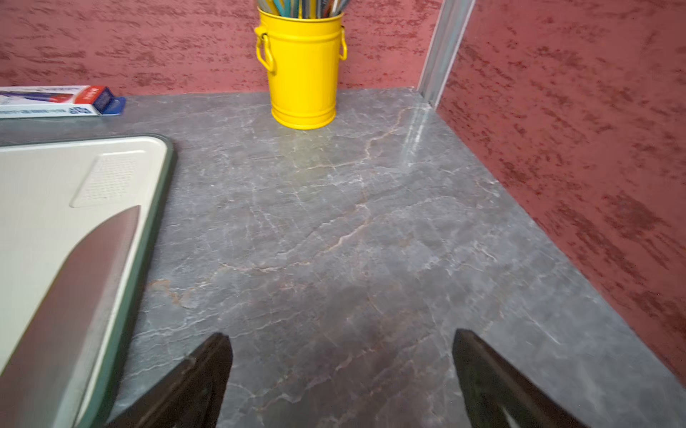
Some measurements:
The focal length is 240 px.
Exercise: find the lateral displacement from the fingertips to the blade at [71, 296]. Give it in millimetres.
=> left 190 mm
How far ahead of your fingertips is the blade at [71, 296], counting only the way the gripper faces? Give it in millimetres.
=> approx. 62 mm
